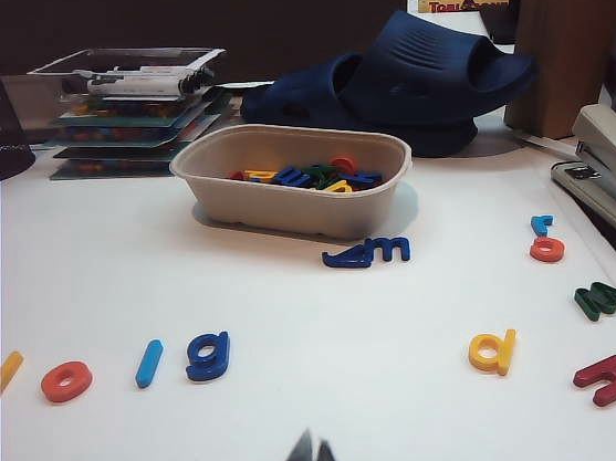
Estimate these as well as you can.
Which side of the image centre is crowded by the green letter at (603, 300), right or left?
right
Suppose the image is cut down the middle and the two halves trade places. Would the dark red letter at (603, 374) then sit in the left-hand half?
yes
